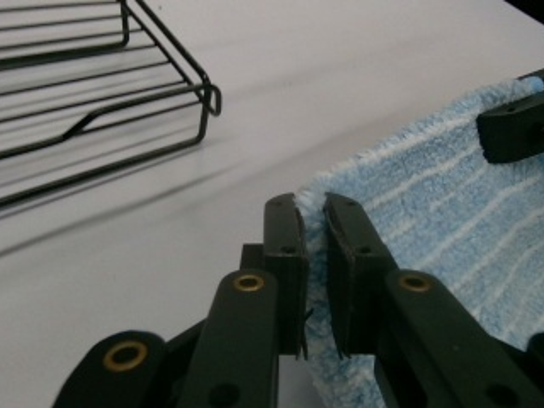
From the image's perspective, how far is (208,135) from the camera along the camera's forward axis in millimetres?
227

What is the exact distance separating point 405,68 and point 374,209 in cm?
27.1

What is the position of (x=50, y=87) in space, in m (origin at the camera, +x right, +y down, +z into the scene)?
(-0.134, -0.071, 0.221)

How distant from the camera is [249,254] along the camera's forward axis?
9.0 cm

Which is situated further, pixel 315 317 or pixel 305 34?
pixel 305 34

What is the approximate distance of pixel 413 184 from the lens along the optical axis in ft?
0.38

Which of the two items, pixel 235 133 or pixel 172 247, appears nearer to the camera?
pixel 172 247

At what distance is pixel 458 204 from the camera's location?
123 mm

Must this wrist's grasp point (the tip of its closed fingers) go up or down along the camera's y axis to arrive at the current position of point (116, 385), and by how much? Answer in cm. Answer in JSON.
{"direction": "down", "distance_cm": 1.9}

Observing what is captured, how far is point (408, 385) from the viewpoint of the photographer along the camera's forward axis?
6.5 cm

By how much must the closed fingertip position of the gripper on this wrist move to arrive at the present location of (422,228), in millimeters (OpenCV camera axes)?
(37, 1, 3)

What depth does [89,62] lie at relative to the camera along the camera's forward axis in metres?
0.24

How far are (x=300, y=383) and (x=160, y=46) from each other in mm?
239

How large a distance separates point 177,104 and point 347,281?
195 millimetres

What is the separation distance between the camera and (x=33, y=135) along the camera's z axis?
197 millimetres

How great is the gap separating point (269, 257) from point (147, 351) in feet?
0.10

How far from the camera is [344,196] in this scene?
0.10 m

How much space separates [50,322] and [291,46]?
0.876 ft

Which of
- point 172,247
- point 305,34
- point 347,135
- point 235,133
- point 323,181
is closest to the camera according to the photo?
point 323,181

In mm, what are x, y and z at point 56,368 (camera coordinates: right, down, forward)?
(-80, 61, 135)

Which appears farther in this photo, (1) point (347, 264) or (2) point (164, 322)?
(2) point (164, 322)

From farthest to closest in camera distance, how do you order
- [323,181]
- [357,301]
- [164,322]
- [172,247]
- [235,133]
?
[235,133], [172,247], [164,322], [323,181], [357,301]

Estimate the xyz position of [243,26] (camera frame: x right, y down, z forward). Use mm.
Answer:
(-24, -153, 315)

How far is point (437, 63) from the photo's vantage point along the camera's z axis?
1.156 ft

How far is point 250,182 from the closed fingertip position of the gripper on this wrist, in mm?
102

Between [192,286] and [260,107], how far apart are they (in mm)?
138

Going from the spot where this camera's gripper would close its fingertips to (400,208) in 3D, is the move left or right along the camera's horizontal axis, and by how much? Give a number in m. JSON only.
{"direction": "right", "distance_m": 0.029}
